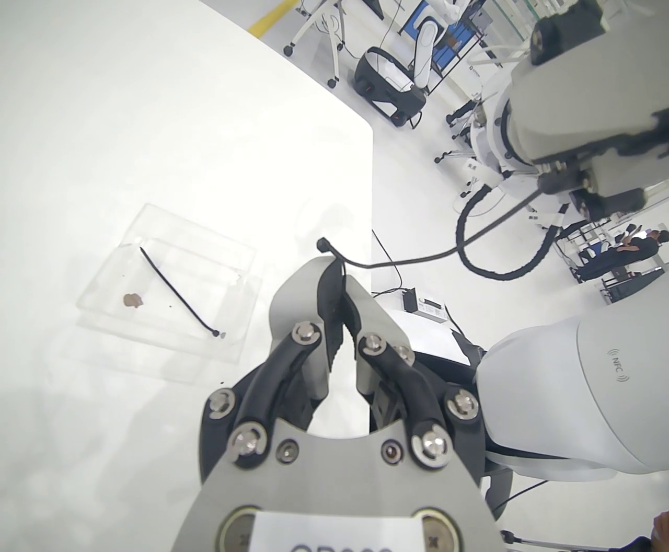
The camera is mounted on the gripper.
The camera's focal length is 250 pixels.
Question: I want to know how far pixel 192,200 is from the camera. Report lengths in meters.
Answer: 0.261 meters or so.

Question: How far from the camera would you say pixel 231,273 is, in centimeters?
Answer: Approximately 25.3 centimeters.

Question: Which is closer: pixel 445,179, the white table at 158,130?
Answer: The nearer one is the white table at 158,130.

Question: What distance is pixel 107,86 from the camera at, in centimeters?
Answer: Depth: 25.4 centimeters.

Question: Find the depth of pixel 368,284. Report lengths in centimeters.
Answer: Looks like 36.2 centimeters.

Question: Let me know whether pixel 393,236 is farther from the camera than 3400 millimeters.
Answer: No

